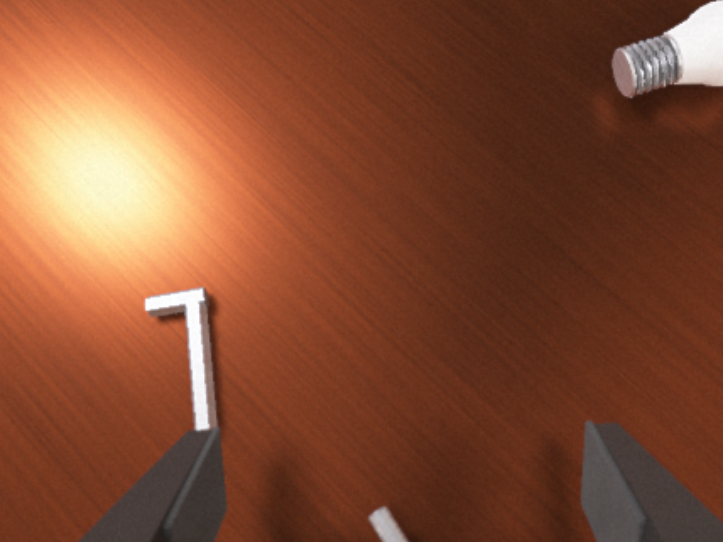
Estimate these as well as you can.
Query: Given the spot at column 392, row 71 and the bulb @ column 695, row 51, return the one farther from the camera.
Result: the spot at column 392, row 71
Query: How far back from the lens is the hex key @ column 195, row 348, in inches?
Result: about 6.5 inches
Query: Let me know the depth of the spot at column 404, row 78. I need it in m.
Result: about 0.185 meters
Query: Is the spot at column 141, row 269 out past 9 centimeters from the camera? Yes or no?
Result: yes
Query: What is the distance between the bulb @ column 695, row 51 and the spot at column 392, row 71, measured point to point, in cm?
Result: about 7.2 centimeters
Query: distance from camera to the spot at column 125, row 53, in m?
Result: about 0.196 meters
